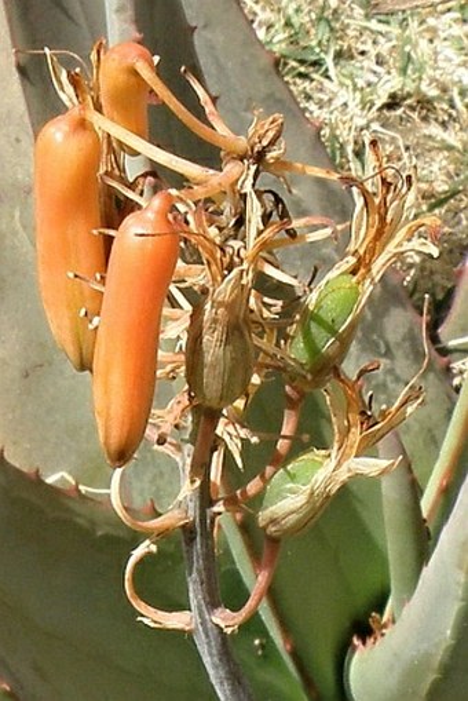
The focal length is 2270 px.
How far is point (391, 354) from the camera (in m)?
0.445
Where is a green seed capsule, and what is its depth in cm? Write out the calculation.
Position in the image: (325, 325)
Endpoints: (307, 371), (347, 273)
Size in the image = √((347 − 307)² + (371 − 273)²) = 106 px
Actual size ≈ 1.4 cm
Distance from the camera = focal length × actual size ÷ size in the image = 2270 × 1.4 ÷ 106 = 30.0 cm
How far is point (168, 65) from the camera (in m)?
0.412
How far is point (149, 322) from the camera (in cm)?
27.9
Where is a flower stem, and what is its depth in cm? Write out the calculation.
Position in the image: (208, 574)
Endpoints: (203, 409), (219, 698)
Size in the image = √((219 − 203)² + (698 − 409)²) = 289 px
Actual size ≈ 3.9 cm
Distance from the camera = focal length × actual size ÷ size in the image = 2270 × 3.9 ÷ 289 = 30.6 cm
